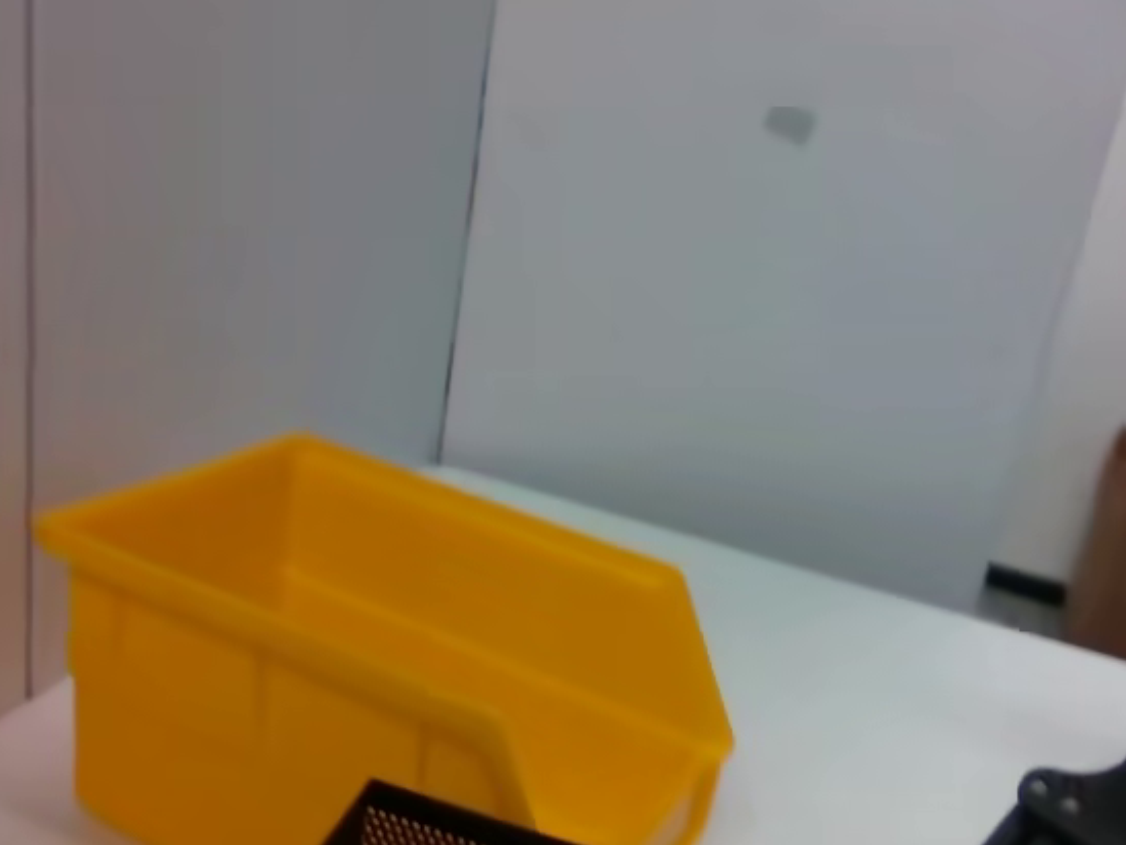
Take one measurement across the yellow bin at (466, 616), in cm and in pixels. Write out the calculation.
True size ~ 24.1 cm
Opposite edges: (72, 594), (704, 820)
Apparent size = sqrt((704 - 72)**2 + (820 - 594)**2) = 671 px
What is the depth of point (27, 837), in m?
0.462
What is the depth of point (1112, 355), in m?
2.638
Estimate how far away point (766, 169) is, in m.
0.818
